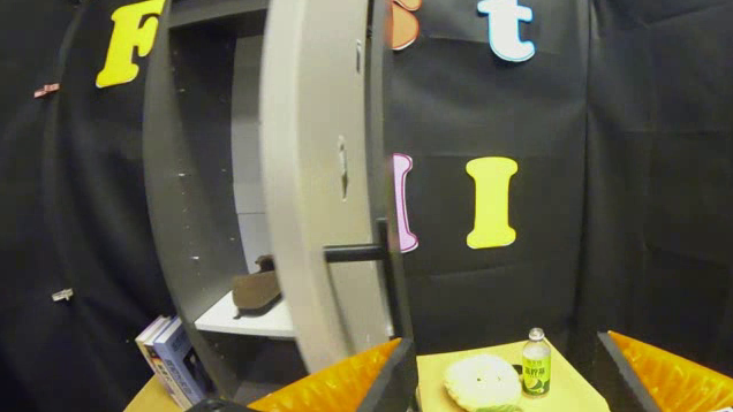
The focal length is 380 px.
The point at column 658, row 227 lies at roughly 24.5in from the camera.
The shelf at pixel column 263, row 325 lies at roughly 21.9in from the camera.
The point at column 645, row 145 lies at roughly 25.4in from the camera.
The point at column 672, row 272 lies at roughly 22.9in from the camera.
